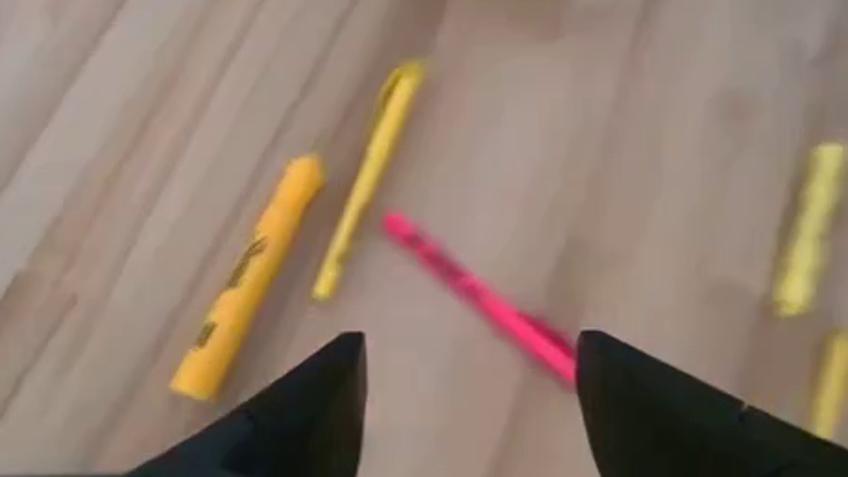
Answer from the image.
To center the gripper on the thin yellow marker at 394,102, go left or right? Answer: left
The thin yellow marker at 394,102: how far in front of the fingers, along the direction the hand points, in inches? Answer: 8.6 inches
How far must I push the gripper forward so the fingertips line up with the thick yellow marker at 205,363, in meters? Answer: 0.122 meters
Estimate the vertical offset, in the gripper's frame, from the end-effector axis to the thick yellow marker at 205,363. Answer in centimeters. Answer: down by 7.1 centimeters
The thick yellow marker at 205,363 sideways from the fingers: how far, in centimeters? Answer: left by 10.1 centimeters
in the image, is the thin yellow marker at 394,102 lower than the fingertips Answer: no
